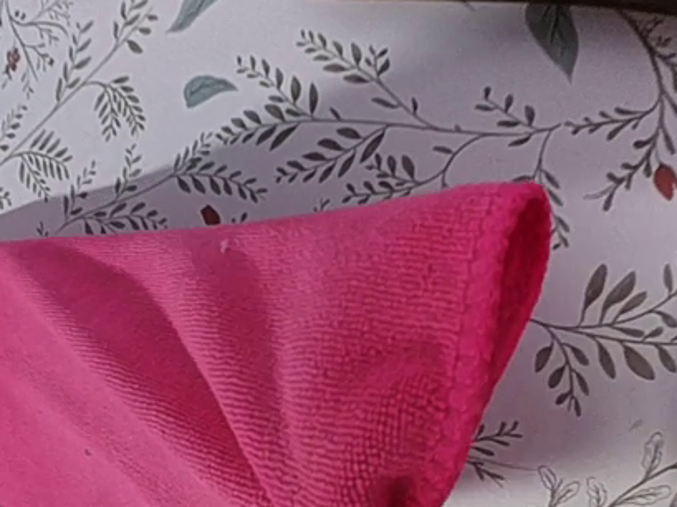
Is it the case that pixel (242, 105) lies farther from the camera than pixel (588, 486)? Reply YES or NO. -> YES
How far off is pixel (242, 105) from pixel (553, 433)? Tell me briefly. -> The estimated distance from pixel (242, 105) to pixel (553, 433) is 15 centimetres.
Is pixel (628, 168) nearer the camera than pixel (303, 193) is? Reply YES or NO. -> YES
